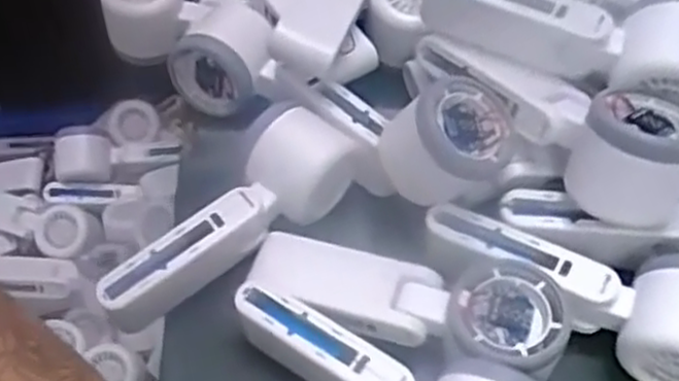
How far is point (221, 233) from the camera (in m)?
0.419
